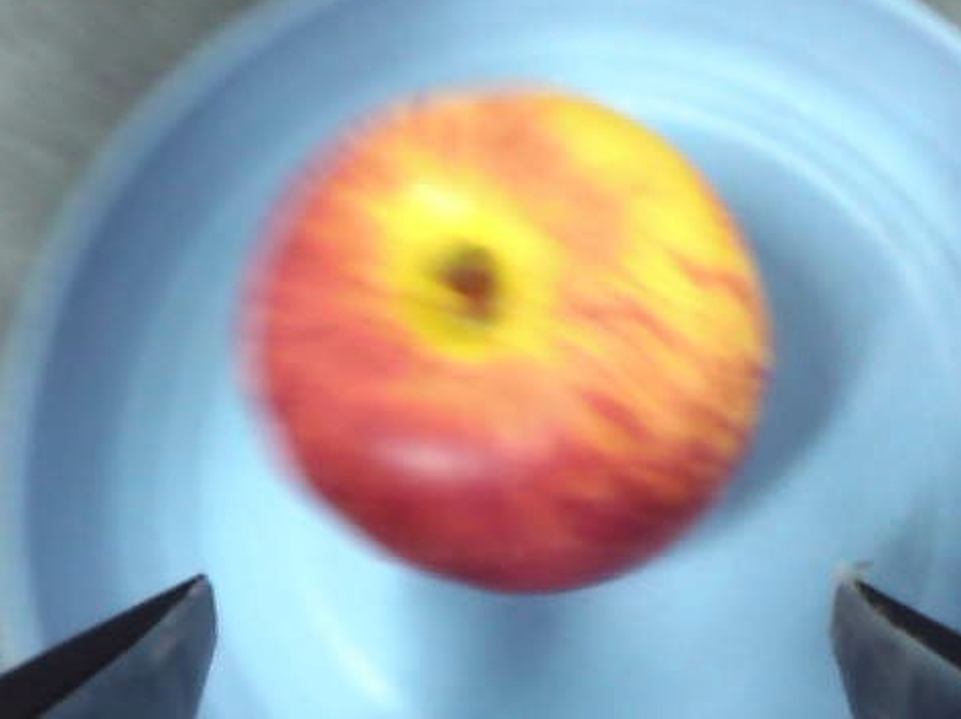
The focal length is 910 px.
Which is closer to the camera if you compare the light-blue plate and the deep-red apple?
The deep-red apple

What's the grasp width for the deep-red apple?
0.068 m

